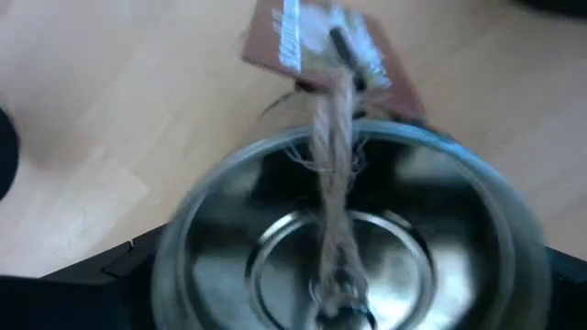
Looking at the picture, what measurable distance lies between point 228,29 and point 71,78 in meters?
0.076

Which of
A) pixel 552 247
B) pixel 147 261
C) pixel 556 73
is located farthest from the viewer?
pixel 552 247

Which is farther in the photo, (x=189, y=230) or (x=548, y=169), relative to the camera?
(x=548, y=169)

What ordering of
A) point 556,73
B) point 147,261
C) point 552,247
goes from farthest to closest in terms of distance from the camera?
point 552,247, point 556,73, point 147,261

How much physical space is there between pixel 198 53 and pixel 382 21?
0.078 m

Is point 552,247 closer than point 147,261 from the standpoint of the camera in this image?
No

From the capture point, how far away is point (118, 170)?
14.7cm

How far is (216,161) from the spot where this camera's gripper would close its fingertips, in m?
0.063

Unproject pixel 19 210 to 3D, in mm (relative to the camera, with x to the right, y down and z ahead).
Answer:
(-148, 23, 157)

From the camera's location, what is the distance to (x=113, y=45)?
12.7 cm

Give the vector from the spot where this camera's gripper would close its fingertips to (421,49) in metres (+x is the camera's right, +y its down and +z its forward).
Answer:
(0.042, -0.068, 0.013)

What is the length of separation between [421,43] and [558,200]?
0.103 m

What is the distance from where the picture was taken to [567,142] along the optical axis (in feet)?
0.436

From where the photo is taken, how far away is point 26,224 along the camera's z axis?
0.160 m

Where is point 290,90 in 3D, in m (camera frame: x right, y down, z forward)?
(-0.003, -0.034, 0.131)

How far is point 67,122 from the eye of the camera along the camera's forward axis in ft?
0.457

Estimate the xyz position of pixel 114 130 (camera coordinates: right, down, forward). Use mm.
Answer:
(-87, -18, 140)

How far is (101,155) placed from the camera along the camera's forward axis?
0.144 metres

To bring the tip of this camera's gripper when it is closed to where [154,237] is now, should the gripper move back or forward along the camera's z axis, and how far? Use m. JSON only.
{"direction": "back", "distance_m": 0.033}

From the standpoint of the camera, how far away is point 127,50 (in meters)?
0.128

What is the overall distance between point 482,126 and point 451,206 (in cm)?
8.1

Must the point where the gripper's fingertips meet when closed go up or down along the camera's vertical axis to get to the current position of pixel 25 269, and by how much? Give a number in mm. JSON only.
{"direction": "down", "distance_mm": 40}

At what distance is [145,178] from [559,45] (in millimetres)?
193

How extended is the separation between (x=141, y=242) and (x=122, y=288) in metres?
0.017

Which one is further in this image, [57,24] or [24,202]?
[24,202]

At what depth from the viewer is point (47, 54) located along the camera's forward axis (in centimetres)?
12.9

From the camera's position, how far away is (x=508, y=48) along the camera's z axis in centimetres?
12.1
